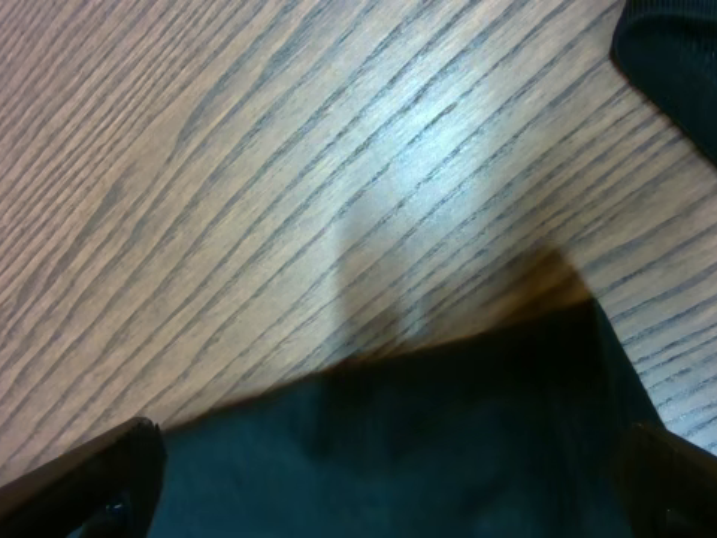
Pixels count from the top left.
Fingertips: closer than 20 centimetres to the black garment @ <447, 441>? Yep.
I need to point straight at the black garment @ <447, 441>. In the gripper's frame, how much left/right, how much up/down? Right by 2.1 centimetres; down by 5.7 centimetres.
